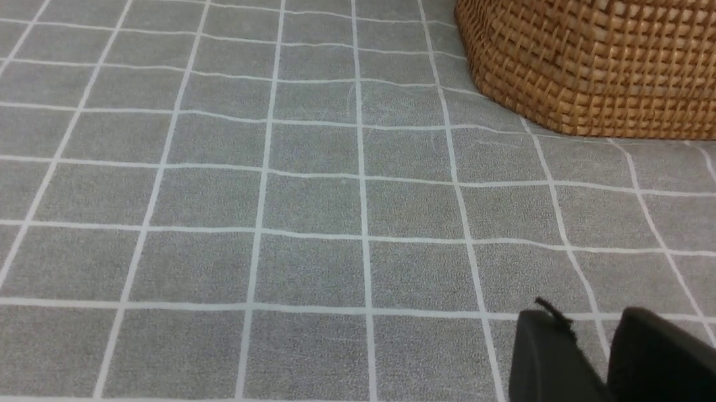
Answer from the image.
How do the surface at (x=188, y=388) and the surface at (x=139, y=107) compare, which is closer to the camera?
I'd say the surface at (x=188, y=388).
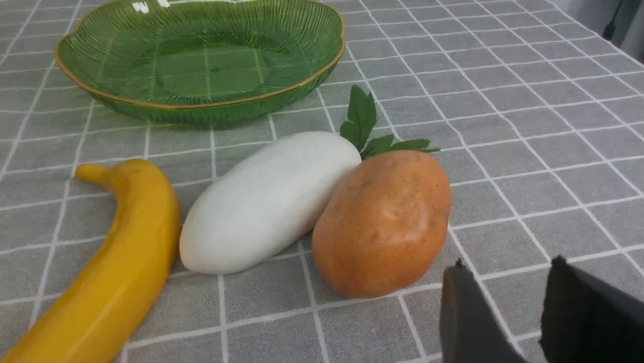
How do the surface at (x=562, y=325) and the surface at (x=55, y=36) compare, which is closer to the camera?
I'd say the surface at (x=562, y=325).
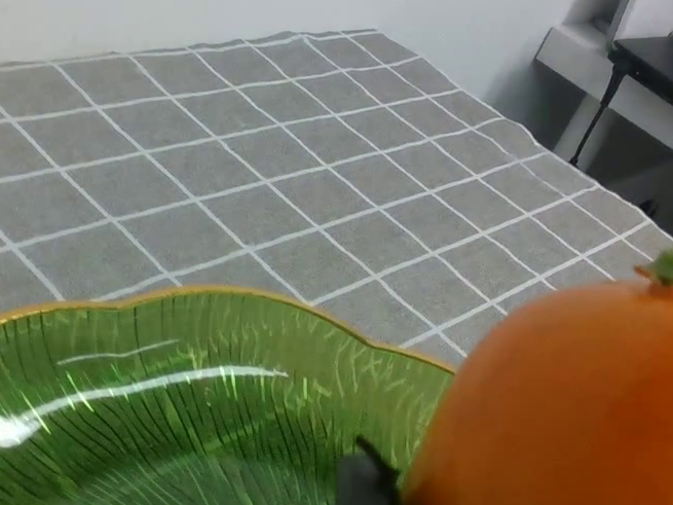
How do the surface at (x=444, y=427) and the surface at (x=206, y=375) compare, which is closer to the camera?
I'd say the surface at (x=444, y=427).
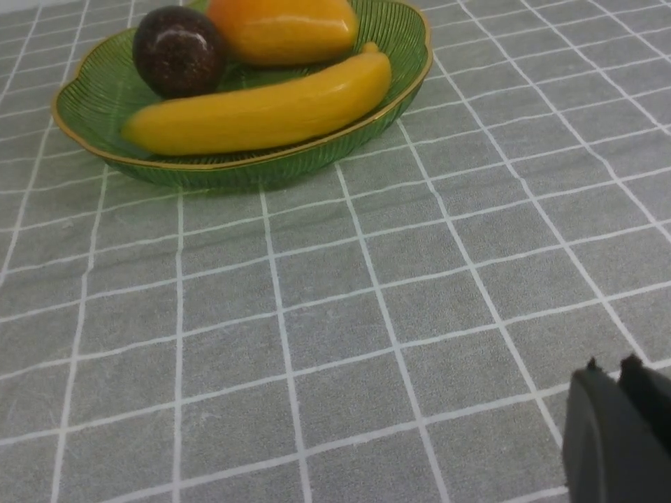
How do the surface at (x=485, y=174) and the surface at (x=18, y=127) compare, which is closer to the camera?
I'd say the surface at (x=485, y=174).
